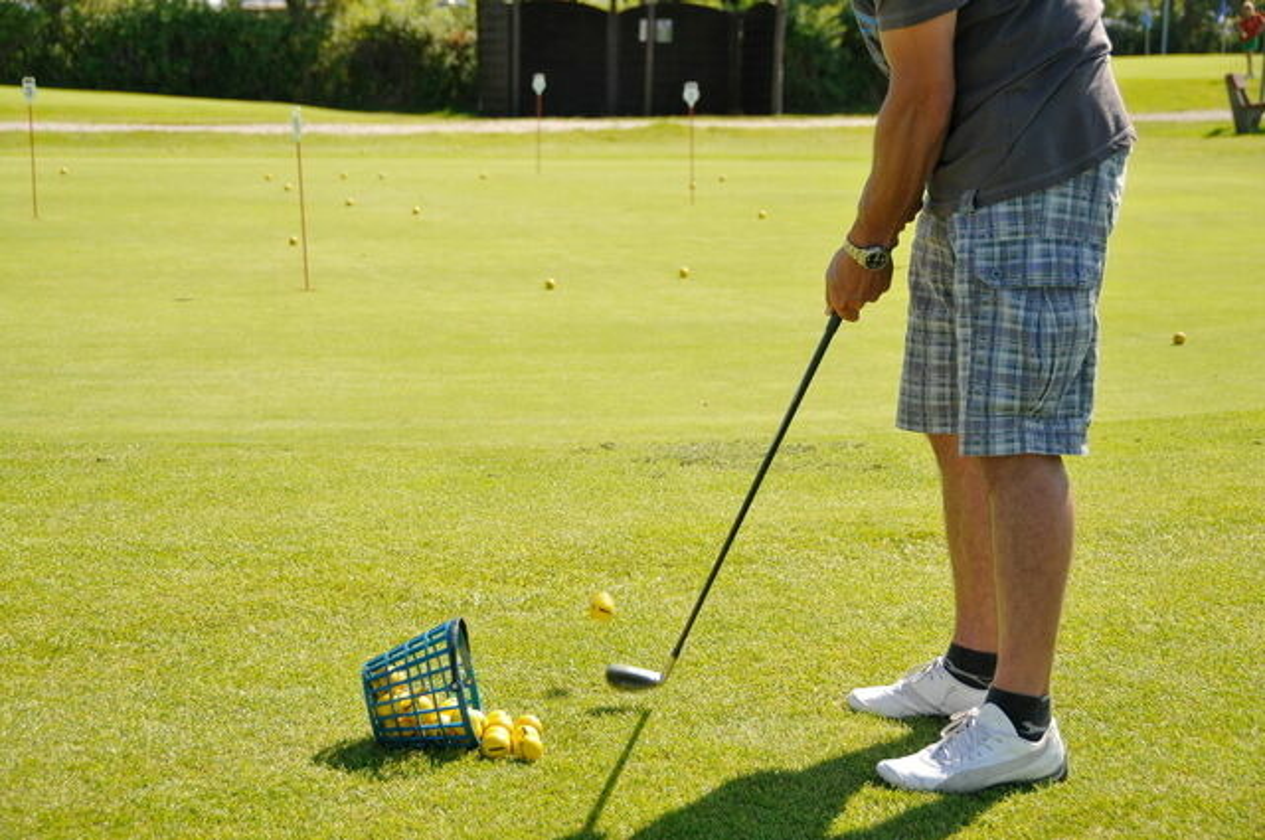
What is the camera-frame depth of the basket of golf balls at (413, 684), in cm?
327.3
